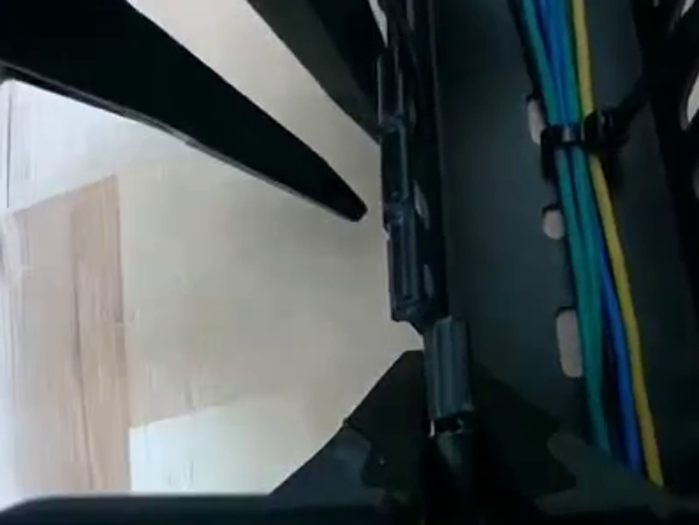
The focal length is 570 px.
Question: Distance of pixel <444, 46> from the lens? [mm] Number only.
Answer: 138

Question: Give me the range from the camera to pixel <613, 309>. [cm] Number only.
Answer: 10.8

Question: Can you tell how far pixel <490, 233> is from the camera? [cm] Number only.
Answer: 12.1

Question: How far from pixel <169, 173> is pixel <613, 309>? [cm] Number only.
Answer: 11.9

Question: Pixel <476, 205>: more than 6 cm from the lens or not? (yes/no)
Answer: Yes

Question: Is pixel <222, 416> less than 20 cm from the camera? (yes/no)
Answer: Yes

